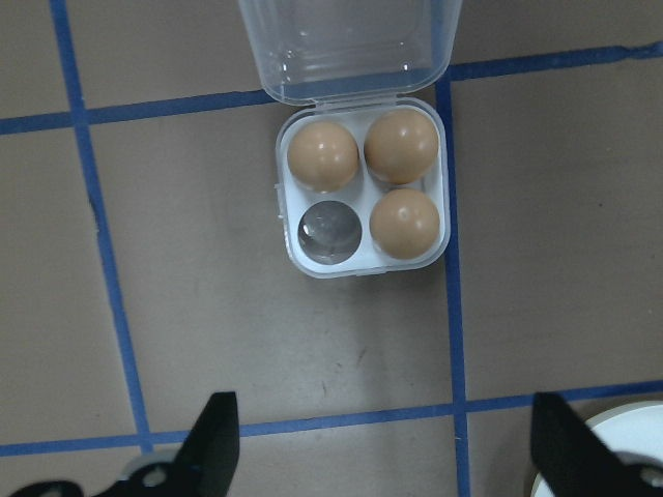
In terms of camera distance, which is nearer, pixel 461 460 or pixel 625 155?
pixel 625 155

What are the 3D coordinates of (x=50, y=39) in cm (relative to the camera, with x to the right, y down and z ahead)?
(-18.3, -13.4, 30.5)

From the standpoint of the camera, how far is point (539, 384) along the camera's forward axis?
1.163ft

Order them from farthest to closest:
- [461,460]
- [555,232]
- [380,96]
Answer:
[461,460] > [555,232] > [380,96]

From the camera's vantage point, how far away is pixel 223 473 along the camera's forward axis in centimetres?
12.7

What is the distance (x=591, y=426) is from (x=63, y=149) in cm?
41.6

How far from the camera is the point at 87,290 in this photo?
1.111 feet

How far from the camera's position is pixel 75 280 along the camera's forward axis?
0.337 meters

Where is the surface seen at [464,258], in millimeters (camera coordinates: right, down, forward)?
(90, 6, 335)

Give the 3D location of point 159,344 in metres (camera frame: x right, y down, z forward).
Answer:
(-0.128, 0.069, 0.347)

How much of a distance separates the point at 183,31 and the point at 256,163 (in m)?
0.093

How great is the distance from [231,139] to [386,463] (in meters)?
0.265

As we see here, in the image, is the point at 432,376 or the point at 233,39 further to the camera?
the point at 432,376

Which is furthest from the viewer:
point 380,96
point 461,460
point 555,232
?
point 461,460

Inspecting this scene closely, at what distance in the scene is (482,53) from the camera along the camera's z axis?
307mm

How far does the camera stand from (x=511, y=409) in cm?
35.8

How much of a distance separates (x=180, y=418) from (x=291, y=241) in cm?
17.0

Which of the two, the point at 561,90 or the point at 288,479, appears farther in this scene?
the point at 288,479

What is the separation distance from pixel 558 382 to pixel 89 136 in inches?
14.68

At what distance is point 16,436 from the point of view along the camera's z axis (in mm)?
363

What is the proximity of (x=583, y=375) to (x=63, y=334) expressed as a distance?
14.98 inches

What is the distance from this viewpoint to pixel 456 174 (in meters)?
0.323

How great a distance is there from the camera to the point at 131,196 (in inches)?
12.80
